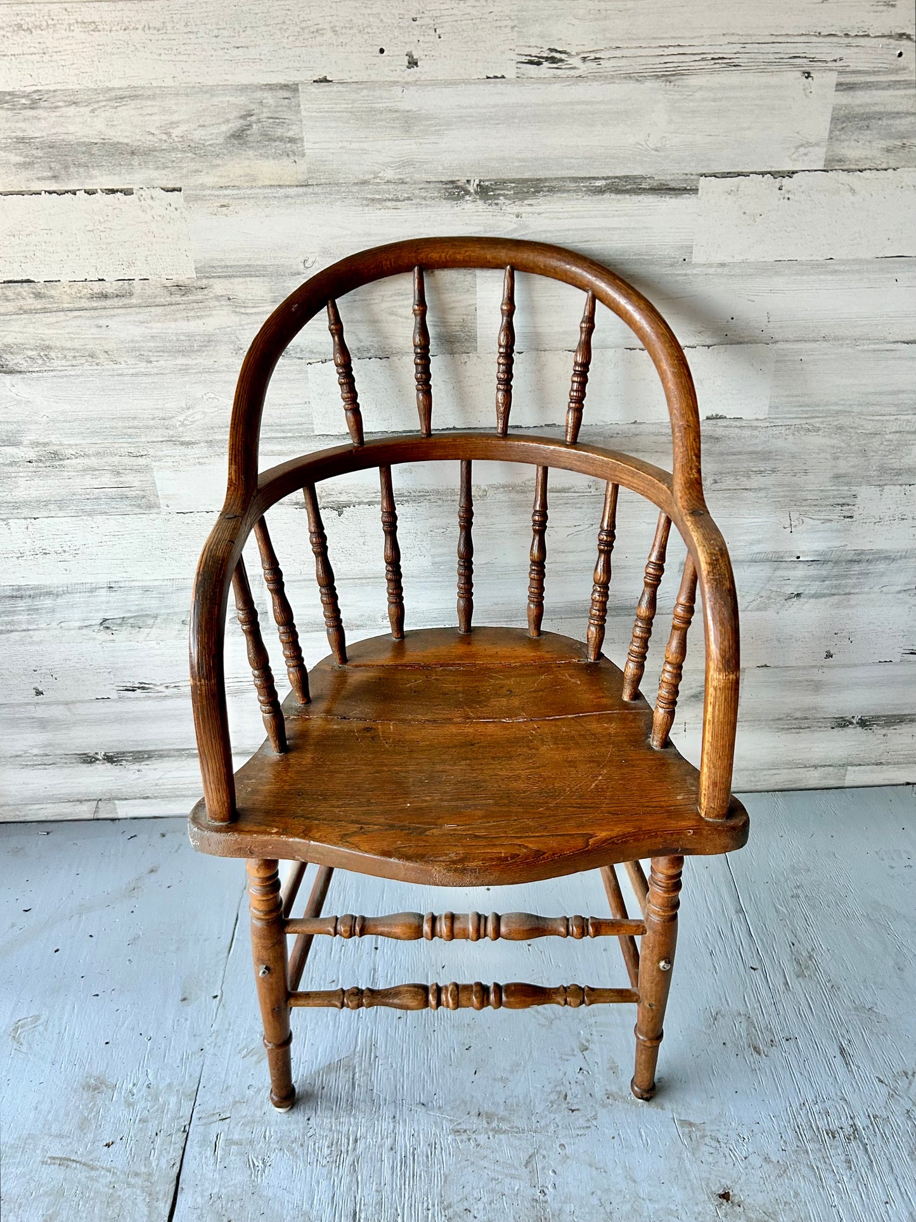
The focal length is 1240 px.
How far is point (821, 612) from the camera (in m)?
1.66
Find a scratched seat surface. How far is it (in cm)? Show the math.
Location: (466, 769)
Endpoints: (201, 803), (744, 813)
Size in pixels = √((744 - 201)² + (813 - 803)²) = 543 px
Actual size ≈ 54.6 cm
Distance = focal length × actual size / size in pixels = 1240 × 54.6 / 543 = 124.7 cm
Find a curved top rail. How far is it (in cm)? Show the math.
Location: (464, 259)
Endpoints: (255, 336), (681, 347)
Size in pixels = √((681 - 255)² + (347 - 336)²) = 426 px
Actual size ≈ 45.7 cm
Distance = focal length × actual size / size in pixels = 1240 × 45.7 / 426 = 133.0 cm
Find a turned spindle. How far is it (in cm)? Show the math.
Location: (464, 925)
Endpoints: (286, 925), (645, 928)
Size in pixels = √((645 - 286)² + (928 - 925)²) = 359 px
Actual size ≈ 36.4 cm
Distance = focal length × actual size / size in pixels = 1240 × 36.4 / 359 = 125.7 cm
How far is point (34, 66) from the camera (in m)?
1.32
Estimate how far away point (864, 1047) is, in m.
1.42
